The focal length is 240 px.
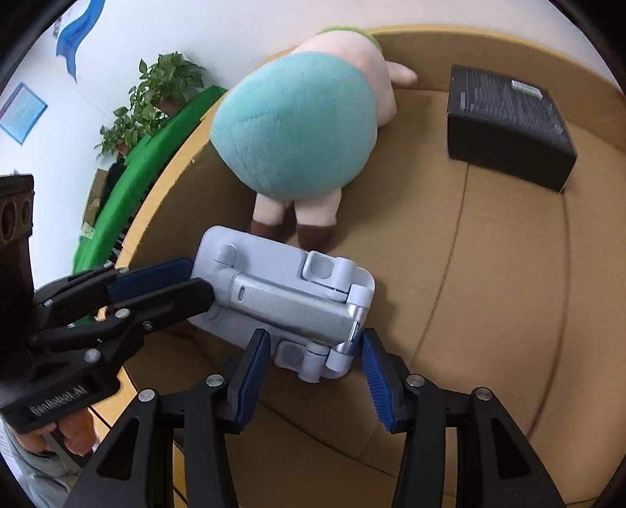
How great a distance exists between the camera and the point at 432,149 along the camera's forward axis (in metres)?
0.154

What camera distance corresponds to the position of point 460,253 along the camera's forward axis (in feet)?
0.400

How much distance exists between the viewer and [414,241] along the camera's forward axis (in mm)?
138

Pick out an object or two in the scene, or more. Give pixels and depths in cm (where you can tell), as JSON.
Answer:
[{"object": "black box", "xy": [508, 125]}, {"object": "folded grey-white phone stand", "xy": [286, 301], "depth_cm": 11.9}, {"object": "open cardboard box", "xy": [508, 313], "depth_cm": 9.8}]

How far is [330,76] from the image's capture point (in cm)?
9.2

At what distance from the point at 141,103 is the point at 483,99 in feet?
3.755

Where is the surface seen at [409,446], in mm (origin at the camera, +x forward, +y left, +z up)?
(49, -26, -48)

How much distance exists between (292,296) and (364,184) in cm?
10.4

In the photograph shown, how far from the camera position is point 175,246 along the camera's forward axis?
14.8cm

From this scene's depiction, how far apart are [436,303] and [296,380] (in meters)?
0.097

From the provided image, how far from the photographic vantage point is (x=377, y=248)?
14.7cm

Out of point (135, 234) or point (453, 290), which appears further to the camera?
point (135, 234)

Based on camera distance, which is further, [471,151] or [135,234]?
[135,234]

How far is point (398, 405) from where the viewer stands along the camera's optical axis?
0.065m

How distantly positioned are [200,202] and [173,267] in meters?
0.050

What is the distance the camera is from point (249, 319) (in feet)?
0.416

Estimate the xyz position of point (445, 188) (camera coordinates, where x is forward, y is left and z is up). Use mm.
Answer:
(140, -90, 56)

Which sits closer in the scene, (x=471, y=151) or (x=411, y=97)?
(x=471, y=151)
